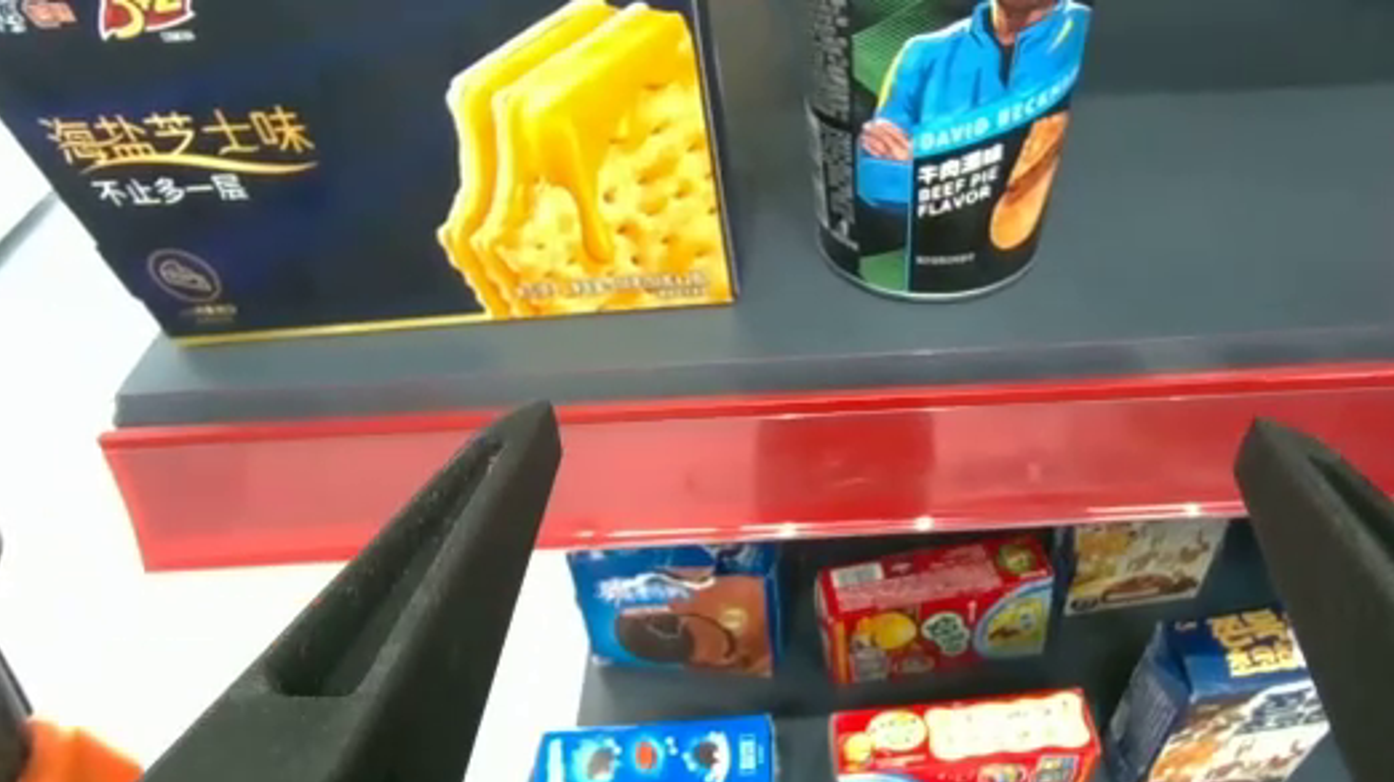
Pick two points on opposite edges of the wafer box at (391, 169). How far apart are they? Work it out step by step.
Real span: about 17.6 cm
Edges: (41, 169), (719, 169)
Span in the image = 719 - 41 = 678 px
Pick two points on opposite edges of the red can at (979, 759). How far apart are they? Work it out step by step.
Real span: about 16.0 cm
Edges: (836, 774), (1099, 748)
Span in the image = sqrt((1099 - 836)^2 + (774 - 748)^2) = 264 px
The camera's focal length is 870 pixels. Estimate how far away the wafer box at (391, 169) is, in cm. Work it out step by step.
Depth = focal length * real span / span in the image = 870 * 17.6 / 678 = 22.6 cm
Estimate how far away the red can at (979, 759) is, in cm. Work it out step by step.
Depth = focal length * real span / span in the image = 870 * 16.0 / 264 = 52.7 cm
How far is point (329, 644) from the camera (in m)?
0.085
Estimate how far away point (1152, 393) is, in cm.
24.9
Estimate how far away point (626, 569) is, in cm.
60.4
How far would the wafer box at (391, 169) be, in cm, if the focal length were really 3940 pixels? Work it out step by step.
Depth = focal length * real span / span in the image = 3940 * 17.6 / 678 = 102.3 cm
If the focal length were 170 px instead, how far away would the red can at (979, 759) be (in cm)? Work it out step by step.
Depth = focal length * real span / span in the image = 170 * 16.0 / 264 = 10.3 cm
